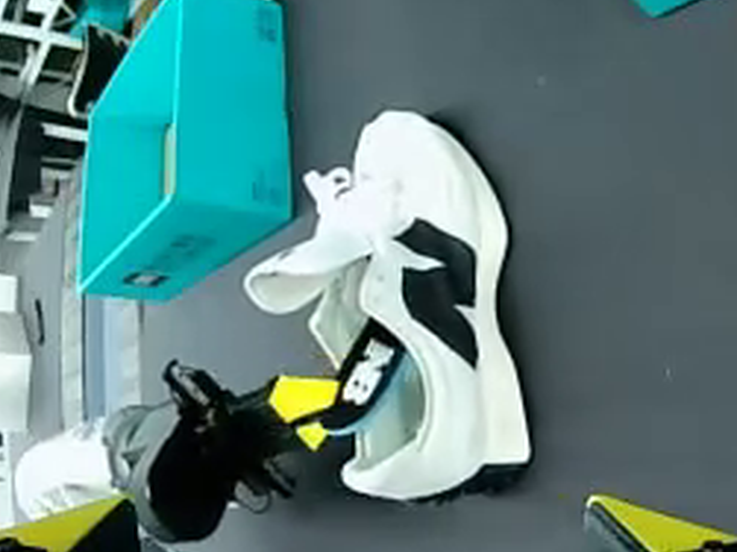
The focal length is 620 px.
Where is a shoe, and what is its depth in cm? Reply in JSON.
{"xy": [397, 265], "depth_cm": 39.5}
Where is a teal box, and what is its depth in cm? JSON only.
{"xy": [189, 130], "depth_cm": 58.6}
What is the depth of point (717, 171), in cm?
31.2
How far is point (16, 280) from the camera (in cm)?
228.8
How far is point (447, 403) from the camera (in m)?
0.368
